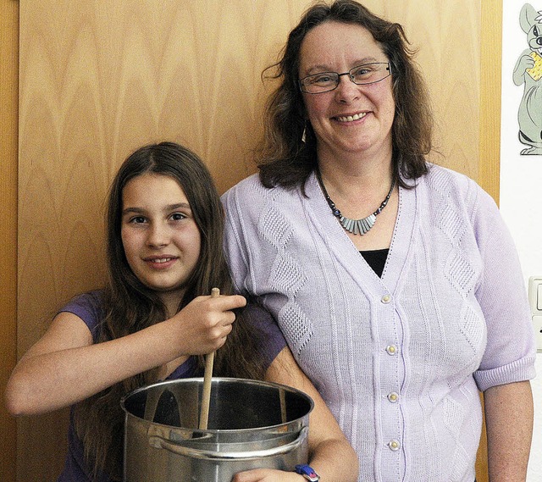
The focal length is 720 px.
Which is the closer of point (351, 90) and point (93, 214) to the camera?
point (351, 90)

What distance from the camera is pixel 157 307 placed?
1147mm

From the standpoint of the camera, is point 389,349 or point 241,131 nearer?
point 389,349

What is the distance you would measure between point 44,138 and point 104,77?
16cm

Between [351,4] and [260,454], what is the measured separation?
0.76 metres

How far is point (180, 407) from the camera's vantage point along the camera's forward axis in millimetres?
909

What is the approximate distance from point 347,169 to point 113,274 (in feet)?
1.37

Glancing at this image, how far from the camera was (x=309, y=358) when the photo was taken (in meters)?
1.11

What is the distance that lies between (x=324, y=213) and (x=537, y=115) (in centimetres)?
51

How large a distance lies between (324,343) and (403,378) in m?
0.13

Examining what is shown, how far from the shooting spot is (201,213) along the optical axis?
1.13m

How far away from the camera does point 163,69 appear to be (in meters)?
1.34

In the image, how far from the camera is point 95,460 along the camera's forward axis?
1064 mm

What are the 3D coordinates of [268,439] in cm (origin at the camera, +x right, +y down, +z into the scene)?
(0, 20, 73)

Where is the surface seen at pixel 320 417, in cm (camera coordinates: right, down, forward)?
(7, 25, 104)

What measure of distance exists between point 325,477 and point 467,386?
34cm

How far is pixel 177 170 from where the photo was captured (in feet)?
3.72

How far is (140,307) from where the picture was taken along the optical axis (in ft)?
3.75

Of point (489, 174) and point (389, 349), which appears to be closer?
point (389, 349)

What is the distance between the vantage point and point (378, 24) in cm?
118

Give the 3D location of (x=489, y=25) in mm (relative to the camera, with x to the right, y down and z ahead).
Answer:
(413, -407, 1364)
